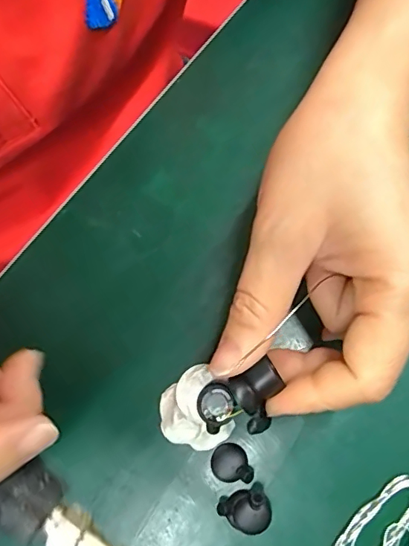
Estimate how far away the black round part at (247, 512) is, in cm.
21.0
